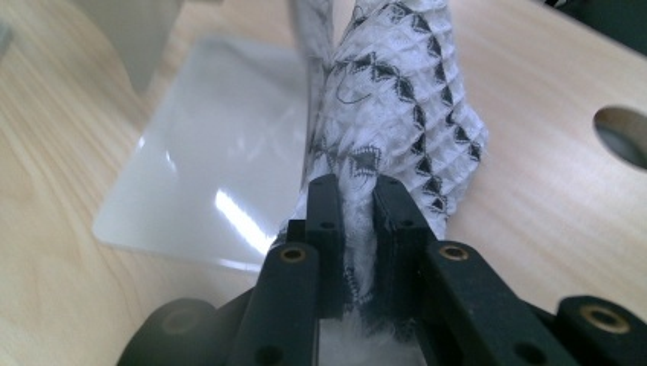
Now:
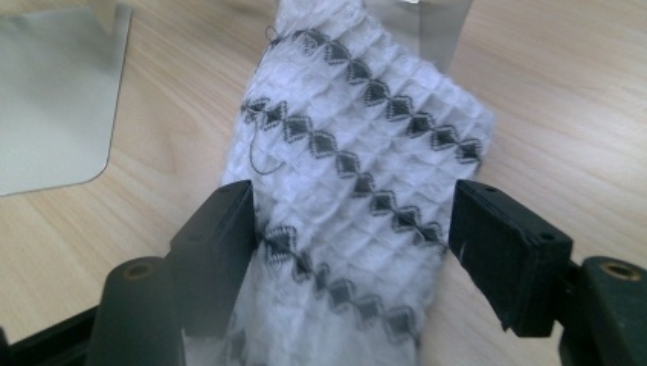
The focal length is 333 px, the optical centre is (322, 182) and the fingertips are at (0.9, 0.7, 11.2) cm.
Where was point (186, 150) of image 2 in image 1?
[9, 219]
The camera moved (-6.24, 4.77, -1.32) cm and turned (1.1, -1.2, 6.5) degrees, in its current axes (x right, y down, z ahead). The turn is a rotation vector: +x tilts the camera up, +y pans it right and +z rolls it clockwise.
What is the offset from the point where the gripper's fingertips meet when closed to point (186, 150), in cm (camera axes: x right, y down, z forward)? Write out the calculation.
Same point in image 1: (9, 219)
Lens distortion: small
Without the rotation = (9, 219) rotated by (-1.1, 1.2, -6.5) degrees = (27, 259)
Shift in x = 27 − 186 = -159 px
Pixels from centre = 27 − 322 = -295 px
Depth = (focal length × move right − pixels from centre × move ahead) / shift = (333 × (-6.24) − (-295) × (-1.32)) / (-159) = (-2077.92 − 389.4) / (-159) = -2467.32 / (-159) = 15.5 cm
Right of the camera = (x − centre x) × depth / focal length = (186 − 322) × 15.5 / 333 = -6.3 cm
Down from the camera = (y − centre y) × depth / focal length = (150 − 182) × 15.5 / 333 = -1.5 cm
Offset = (right, down, depth) − fingertips = (-6.3, -1.5, 15.5) − (0.9, 0.7, 11.2) = (-7.2, -2.2, 4.3) cm
Between the fingers? no
